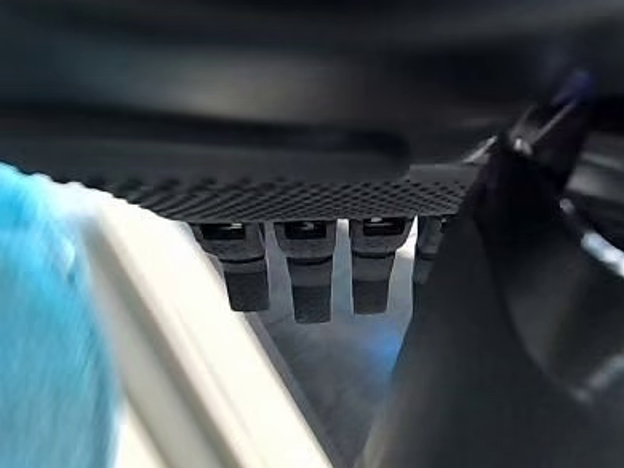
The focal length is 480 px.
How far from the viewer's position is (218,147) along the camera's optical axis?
0.225 ft

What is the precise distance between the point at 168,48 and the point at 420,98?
29 mm

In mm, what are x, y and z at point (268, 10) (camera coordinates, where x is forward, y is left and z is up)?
(53, 4, 23)

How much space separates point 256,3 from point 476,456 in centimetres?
6.0

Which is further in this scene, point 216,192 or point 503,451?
point 216,192

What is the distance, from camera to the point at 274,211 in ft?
0.321

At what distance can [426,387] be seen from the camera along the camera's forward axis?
6.6 cm

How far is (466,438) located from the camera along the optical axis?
6.1 centimetres

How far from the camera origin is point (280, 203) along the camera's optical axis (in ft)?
0.311

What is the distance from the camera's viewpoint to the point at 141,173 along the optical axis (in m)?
0.075

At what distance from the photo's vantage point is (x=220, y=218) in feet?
0.340

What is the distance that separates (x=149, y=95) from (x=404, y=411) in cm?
5.6

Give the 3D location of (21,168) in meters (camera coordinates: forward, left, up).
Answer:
(0.073, 0.041, 0.009)

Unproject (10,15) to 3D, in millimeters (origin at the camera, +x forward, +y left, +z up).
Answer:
(55, 31, 23)

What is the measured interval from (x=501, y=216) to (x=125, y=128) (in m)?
0.050

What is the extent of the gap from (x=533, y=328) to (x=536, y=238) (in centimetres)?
1.0

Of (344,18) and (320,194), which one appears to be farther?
(320,194)

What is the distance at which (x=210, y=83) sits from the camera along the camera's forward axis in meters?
0.061

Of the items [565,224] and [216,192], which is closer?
[565,224]

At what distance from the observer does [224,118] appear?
0.213 feet

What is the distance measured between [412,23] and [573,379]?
4.2 cm
